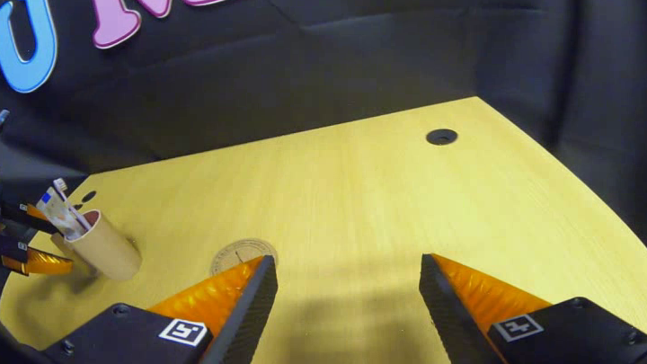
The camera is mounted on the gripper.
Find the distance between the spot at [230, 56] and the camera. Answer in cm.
42.7

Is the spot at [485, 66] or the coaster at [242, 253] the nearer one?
coaster at [242, 253]

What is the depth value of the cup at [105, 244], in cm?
30.0

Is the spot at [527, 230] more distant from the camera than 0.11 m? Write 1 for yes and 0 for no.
1

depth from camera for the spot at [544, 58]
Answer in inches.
15.5

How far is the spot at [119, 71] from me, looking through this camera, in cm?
42.1

